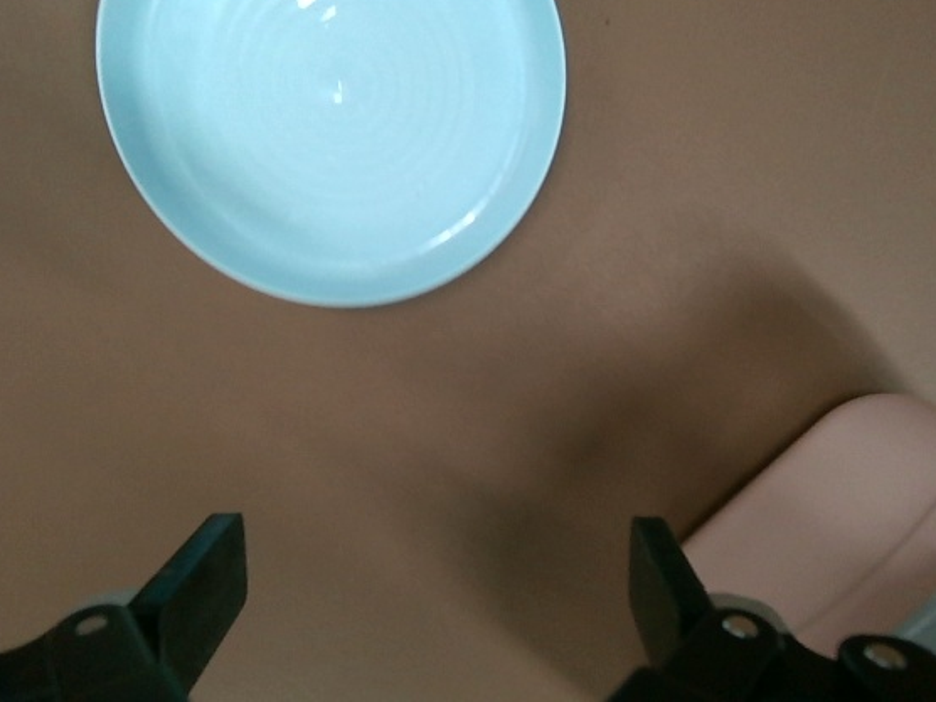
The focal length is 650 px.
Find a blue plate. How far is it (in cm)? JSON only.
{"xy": [330, 88], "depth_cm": 27.6}
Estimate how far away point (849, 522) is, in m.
0.281
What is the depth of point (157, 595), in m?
0.116
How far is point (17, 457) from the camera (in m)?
0.301
